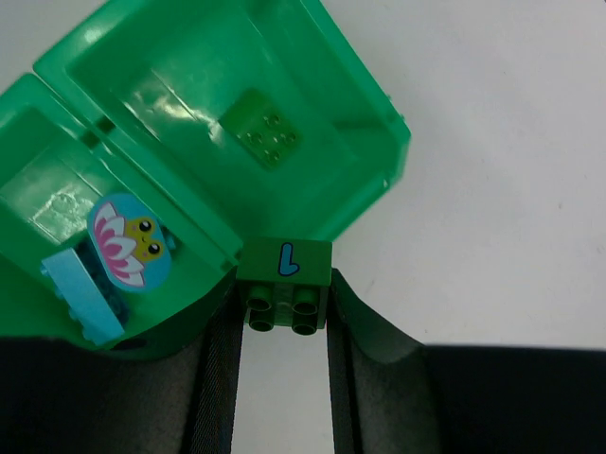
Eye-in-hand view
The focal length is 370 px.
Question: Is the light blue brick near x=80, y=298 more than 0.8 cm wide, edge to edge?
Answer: Yes.

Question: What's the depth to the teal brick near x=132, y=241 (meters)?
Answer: Around 0.220 m.

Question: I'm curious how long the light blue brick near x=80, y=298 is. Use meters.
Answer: Around 0.061 m.

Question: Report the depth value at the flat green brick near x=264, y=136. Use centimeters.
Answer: Around 24.2 cm.

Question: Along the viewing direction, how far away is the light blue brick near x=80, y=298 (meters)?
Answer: Around 0.221 m.

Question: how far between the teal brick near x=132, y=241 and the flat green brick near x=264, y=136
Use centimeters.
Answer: Around 10.5 cm.

